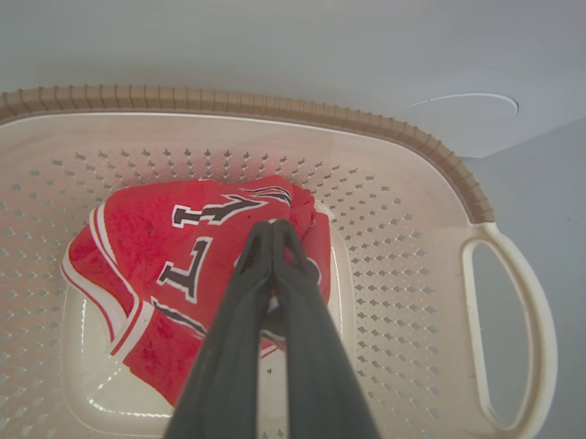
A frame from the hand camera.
Query: Is the spot at pixel (x=473, y=133) further away from the camera than the basket at (x=232, y=100)? Reply YES or NO.
Result: YES
Query: Is the spot at pixel (x=268, y=159) further away from the camera than the spot at pixel (x=85, y=371)? Reply YES or NO.
Result: NO
Query: Is the spot at pixel (x=575, y=355) further away from the camera than the spot at pixel (x=61, y=54)? Reply YES or NO.
Result: YES
Query: Is the spot at pixel (x=439, y=298) further away from the camera than the spot at pixel (x=532, y=241)? Reply YES or NO.
Result: NO
